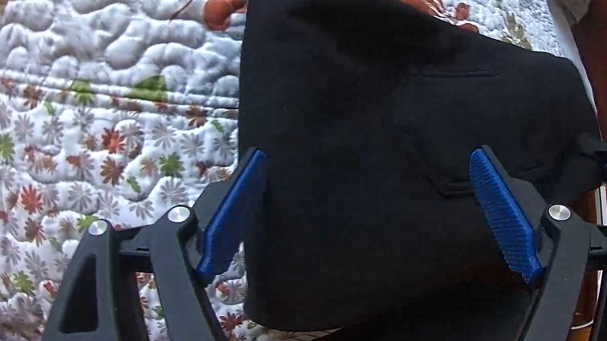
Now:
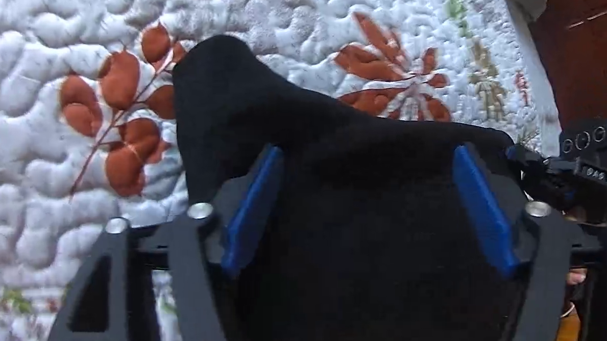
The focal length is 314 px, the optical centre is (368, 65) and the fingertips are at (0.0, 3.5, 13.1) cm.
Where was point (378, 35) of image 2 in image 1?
out of view
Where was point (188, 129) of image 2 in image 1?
[255, 0]
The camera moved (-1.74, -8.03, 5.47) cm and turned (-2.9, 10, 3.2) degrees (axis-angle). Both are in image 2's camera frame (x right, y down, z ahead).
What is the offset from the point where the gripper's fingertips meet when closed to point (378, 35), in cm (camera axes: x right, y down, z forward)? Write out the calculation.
Match in image 1: out of view, so can't triangulate
Depth by eye ≈ 26.3 cm
Right of the camera = (x − centre x) × depth ÷ focal length = (378 − 368) × 26.3 ÷ 314 = 0.8 cm
Down from the camera = (y − centre y) × depth ÷ focal length = (35 − 65) × 26.3 ÷ 314 = -2.5 cm
Offset = (right, down, depth) − fingertips = (0.8, -2.5, 26.3) − (0.0, 3.5, 13.1) = (0.8, -6.0, 13.2) cm
If I closed now, would that point be between the fingertips? no
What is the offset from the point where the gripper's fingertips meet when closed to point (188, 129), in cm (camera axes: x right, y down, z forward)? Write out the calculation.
Match in image 1: (255, 0)
Lens distortion: too large to triangulate
Depth by eye ≈ 11.8 cm
Right of the camera ≈ -7.8 cm
Down from the camera ≈ 2.8 cm
Offset = (right, down, depth) − fingertips = (-7.8, 2.8, 11.8) − (0.0, 3.5, 13.1) = (-7.8, -0.7, -1.3) cm
If I closed now, would that point be between the fingertips? no
